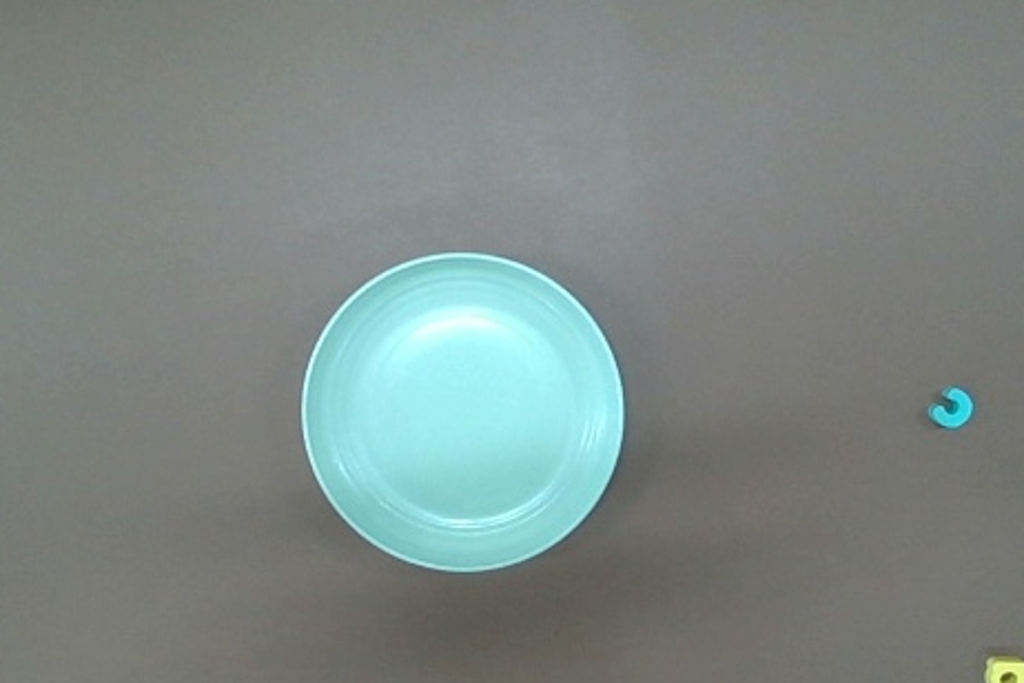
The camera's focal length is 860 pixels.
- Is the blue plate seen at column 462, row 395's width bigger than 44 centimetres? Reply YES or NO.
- NO
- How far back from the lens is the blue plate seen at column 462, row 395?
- About 54.6 centimetres.
